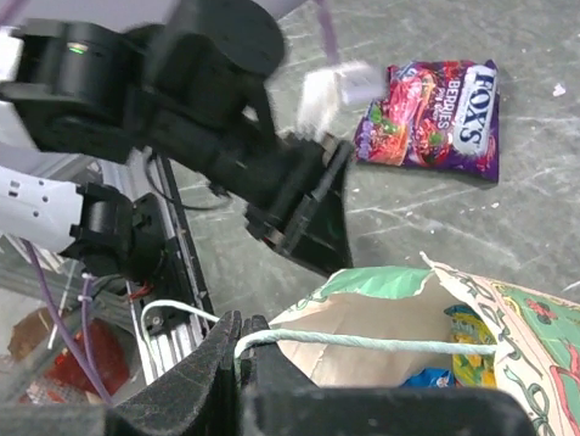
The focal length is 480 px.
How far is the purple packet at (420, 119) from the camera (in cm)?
48.4
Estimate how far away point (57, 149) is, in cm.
32.3
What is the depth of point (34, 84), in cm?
29.3
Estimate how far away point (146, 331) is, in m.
0.594
